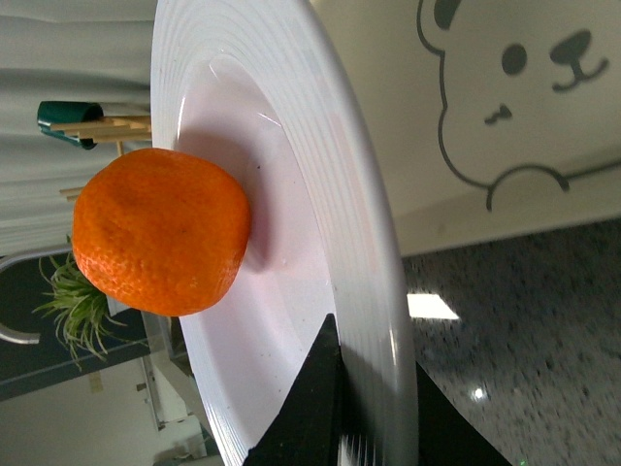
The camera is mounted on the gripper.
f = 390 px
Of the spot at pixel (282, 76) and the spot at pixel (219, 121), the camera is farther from the spot at pixel (219, 121).
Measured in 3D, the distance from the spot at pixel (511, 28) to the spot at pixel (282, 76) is 3.8 in.
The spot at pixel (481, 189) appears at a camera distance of 6.0 in.
